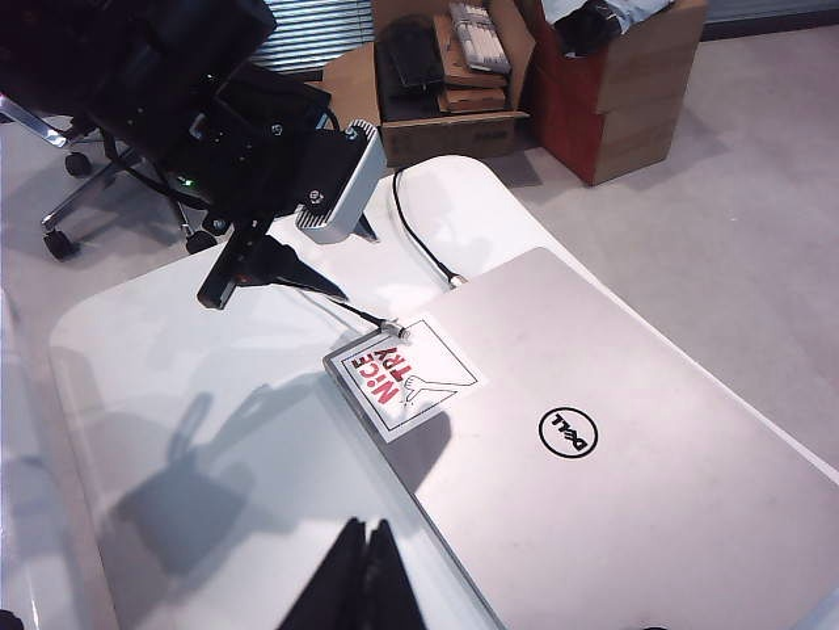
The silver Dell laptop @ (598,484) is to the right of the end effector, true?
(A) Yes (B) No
(A)

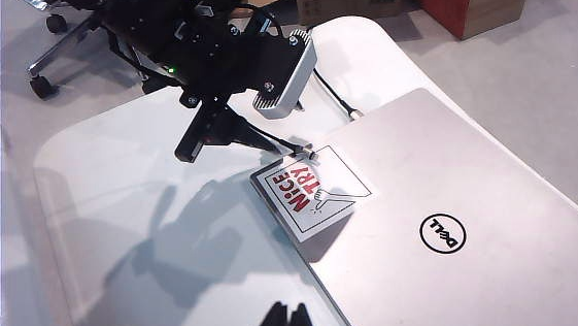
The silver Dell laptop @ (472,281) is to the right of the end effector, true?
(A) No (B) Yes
(B)

